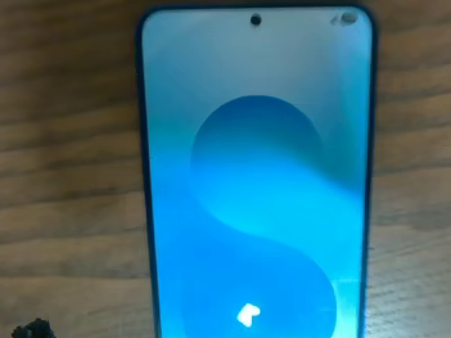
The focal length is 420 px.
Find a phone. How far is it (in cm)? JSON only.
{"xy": [256, 72], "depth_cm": 13.4}
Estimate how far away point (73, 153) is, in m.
0.148
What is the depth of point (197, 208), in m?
0.144
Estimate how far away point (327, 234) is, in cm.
14.6
